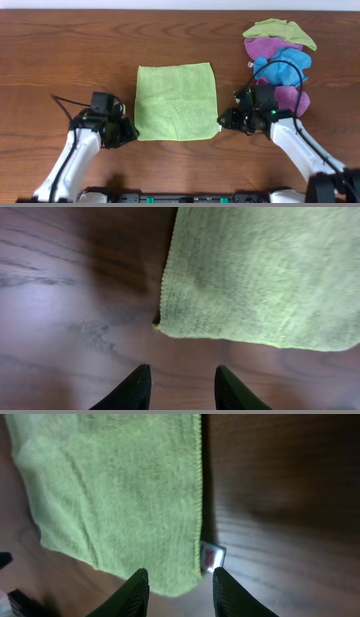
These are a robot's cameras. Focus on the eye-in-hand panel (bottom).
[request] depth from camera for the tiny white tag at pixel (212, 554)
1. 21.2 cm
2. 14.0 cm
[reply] 2. 14.0 cm
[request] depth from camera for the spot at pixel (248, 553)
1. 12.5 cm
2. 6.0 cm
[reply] 1. 12.5 cm
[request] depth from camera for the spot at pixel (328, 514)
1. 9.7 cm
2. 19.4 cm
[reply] 1. 9.7 cm
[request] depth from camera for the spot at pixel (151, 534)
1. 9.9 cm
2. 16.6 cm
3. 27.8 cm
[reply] 2. 16.6 cm
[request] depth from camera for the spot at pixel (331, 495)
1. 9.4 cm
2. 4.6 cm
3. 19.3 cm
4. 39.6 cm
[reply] 1. 9.4 cm
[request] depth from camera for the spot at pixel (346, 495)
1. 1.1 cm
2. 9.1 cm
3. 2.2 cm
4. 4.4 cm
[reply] 2. 9.1 cm
